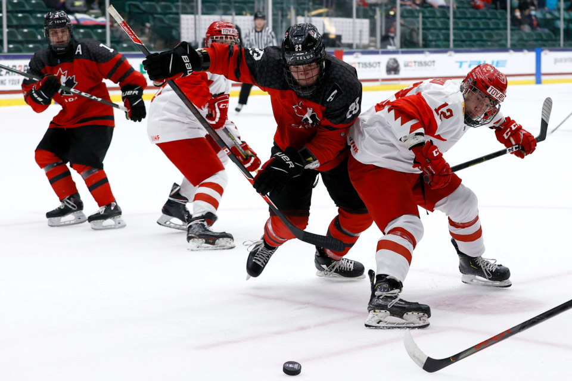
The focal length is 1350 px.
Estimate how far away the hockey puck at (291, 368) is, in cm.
339.1
